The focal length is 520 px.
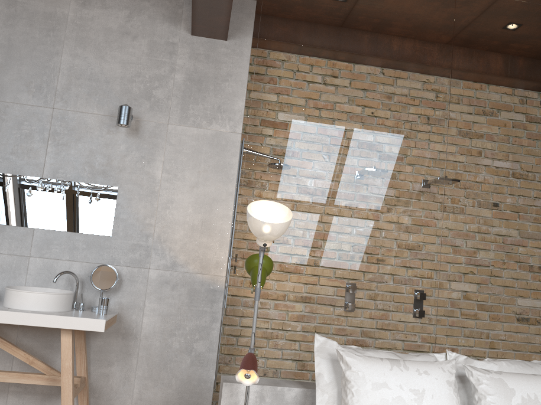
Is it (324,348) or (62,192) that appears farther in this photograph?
(62,192)

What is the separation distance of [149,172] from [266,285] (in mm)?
1332

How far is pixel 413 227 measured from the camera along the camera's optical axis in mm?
3611

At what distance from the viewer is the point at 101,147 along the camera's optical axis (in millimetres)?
3988

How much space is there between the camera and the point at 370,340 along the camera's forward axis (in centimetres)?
348

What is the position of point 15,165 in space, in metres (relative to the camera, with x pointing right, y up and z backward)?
(-1.90, 0.28, -3.88)

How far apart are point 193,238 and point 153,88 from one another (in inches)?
48.0

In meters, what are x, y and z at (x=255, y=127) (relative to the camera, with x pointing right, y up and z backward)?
(-0.10, 0.50, -3.53)

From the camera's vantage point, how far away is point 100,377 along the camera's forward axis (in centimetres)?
380

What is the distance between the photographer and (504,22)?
12.8ft

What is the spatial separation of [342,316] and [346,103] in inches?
57.3

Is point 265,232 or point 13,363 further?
point 13,363

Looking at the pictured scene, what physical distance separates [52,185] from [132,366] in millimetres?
1474

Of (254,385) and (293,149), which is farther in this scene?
(293,149)

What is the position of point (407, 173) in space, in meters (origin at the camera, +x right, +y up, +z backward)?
(0.95, 0.20, -3.65)

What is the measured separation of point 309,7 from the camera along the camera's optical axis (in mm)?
3688

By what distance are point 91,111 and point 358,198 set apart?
83.6 inches

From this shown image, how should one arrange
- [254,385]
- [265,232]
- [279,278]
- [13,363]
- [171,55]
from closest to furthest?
[265,232]
[254,385]
[279,278]
[13,363]
[171,55]

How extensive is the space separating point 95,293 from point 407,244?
7.48ft

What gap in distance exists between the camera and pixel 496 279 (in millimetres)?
3657

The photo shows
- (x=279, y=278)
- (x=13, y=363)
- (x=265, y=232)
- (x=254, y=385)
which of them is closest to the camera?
(x=265, y=232)

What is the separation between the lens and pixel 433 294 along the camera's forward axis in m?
3.58

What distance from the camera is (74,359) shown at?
3787 millimetres
